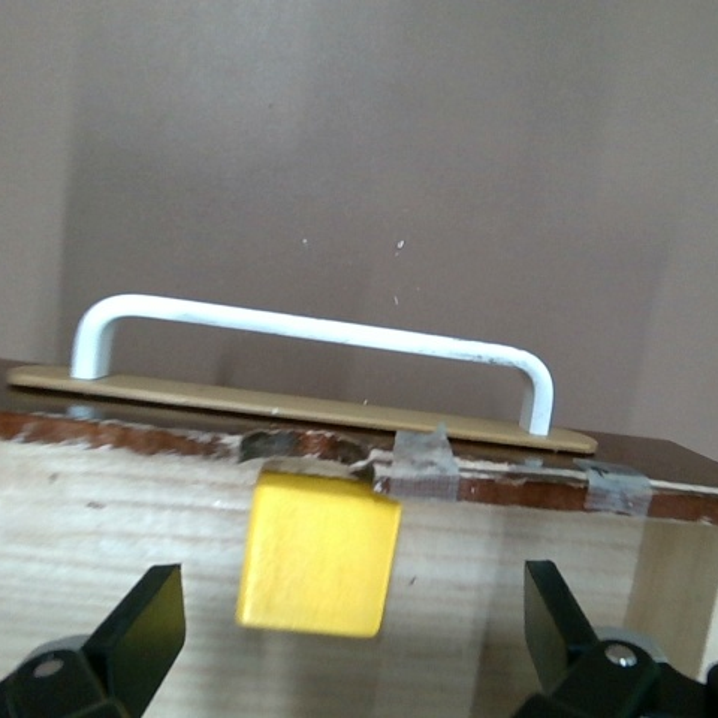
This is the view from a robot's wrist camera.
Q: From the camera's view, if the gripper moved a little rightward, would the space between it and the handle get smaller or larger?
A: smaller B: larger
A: B
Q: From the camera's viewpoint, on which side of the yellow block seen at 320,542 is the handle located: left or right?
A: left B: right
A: A
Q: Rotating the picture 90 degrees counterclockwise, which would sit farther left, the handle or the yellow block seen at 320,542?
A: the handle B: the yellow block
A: A
